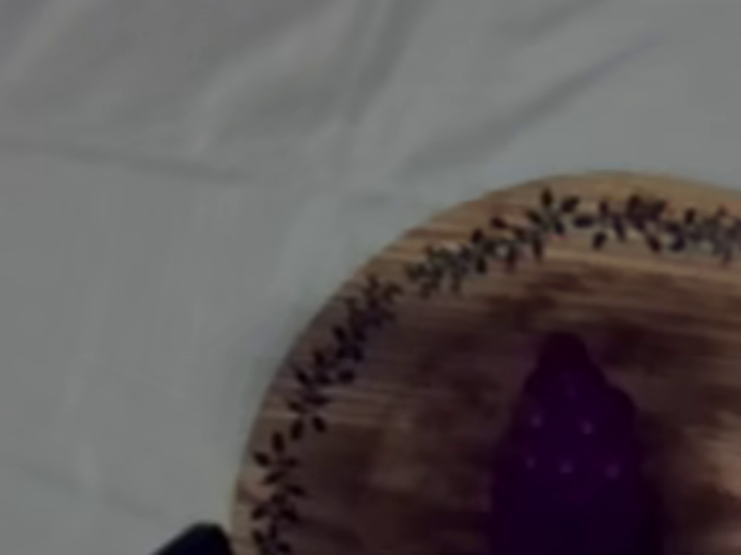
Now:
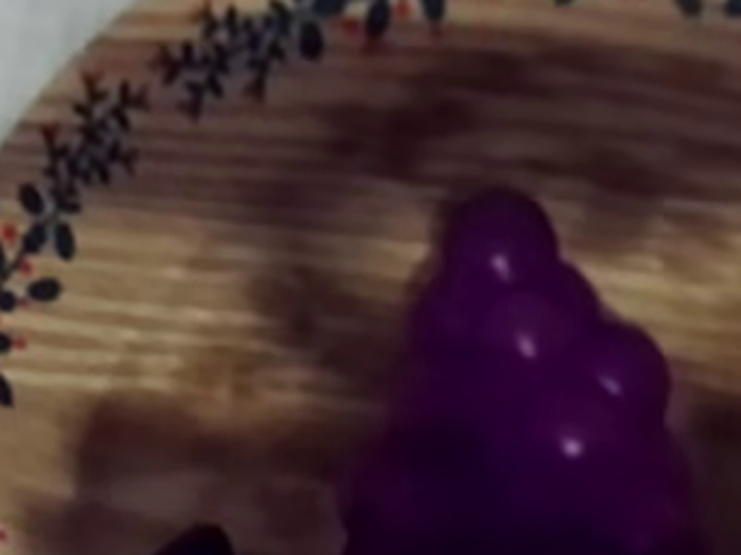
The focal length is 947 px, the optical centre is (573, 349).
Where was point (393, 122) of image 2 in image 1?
[519, 304]
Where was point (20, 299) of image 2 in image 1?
[332, 380]
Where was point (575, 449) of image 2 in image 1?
[589, 427]
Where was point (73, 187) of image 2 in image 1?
[362, 329]
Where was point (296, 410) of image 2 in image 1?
[470, 436]
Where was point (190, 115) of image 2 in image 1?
[422, 297]
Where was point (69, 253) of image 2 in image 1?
[359, 359]
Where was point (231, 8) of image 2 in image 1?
[442, 247]
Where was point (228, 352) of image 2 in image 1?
[437, 409]
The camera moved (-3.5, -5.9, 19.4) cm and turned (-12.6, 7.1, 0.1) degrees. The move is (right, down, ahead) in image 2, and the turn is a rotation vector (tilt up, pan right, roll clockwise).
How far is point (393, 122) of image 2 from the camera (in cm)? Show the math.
Match in image 1: (519, 304)
Lens distortion: too large to triangulate
Depth ≈ 16.9 cm
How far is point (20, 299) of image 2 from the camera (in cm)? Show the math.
Match in image 1: (332, 380)
Lens distortion: too large to triangulate
Depth ≈ 16.4 cm
